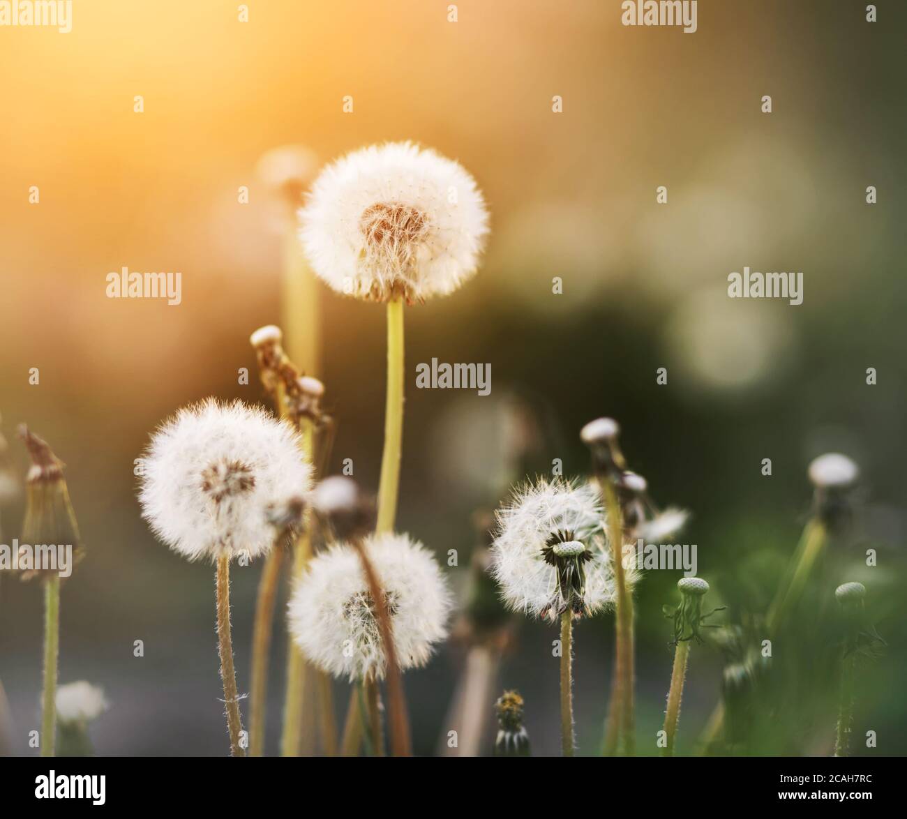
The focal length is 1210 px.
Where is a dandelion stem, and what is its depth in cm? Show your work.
Pixel: (294, 652)
Endpoints: (291, 755), (308, 421)
Size in pixels = √((308 - 291)² + (755 - 421)²) = 334 px
Physical size ≈ 8.4 cm
Distance = focal length × physical size / size in pixels = 1210 × 8.4 / 334 = 30.4 cm
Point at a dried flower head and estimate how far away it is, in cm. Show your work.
Pixel: (393, 224)
Endpoints: (303, 224), (486, 222)
Size in pixels = √((486 - 303)² + (224 - 222)²) = 183 px
Physical size ≈ 4.5 cm
Distance = focal length × physical size / size in pixels = 1210 × 4.5 / 183 = 29.8 cm
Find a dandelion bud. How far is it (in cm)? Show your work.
Pixel: (46, 502)
Endpoints: (24, 425), (55, 573)
Size in pixels = √((55 - 24)² + (573 - 425)²) = 151 px
Physical size ≈ 3.7 cm
Distance = focal length × physical size / size in pixels = 1210 × 3.7 / 151 = 29.6 cm
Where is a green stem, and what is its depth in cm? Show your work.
Pixel: (392, 420)
Endpoints: (386, 531), (398, 298)
Size in pixels = √((398 - 386)² + (531 - 298)²) = 233 px
Physical size ≈ 5.8 cm
Distance = focal length × physical size / size in pixels = 1210 × 5.8 / 233 = 30.1 cm
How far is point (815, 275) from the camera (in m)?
0.320
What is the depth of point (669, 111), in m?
0.319
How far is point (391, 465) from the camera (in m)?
0.300
